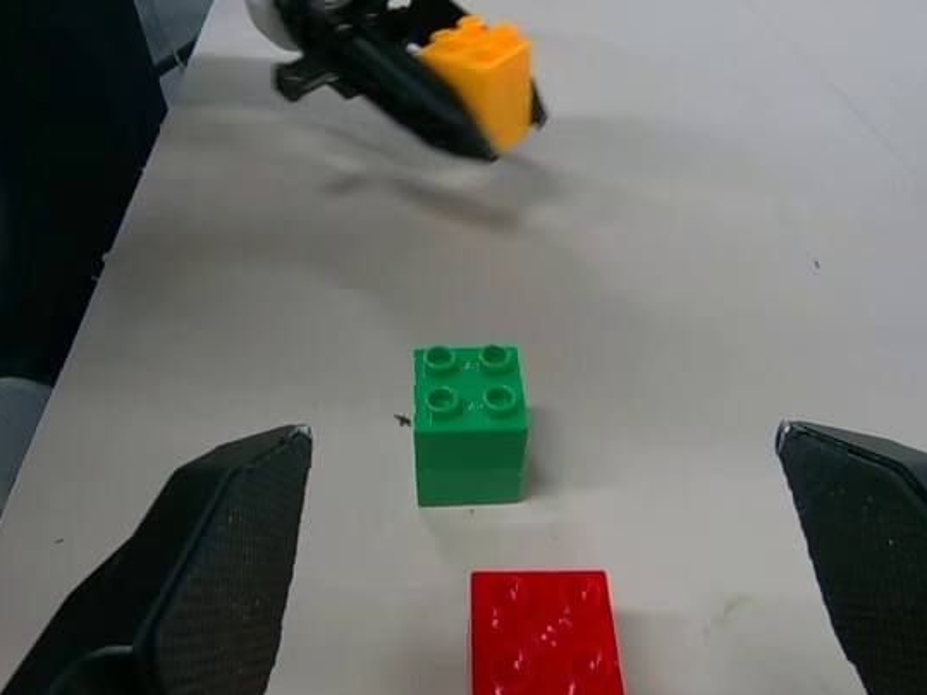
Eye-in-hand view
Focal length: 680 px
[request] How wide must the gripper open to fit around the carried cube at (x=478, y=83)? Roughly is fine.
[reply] 2 inches.
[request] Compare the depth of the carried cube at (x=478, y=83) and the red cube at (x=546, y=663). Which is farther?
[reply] The carried cube.
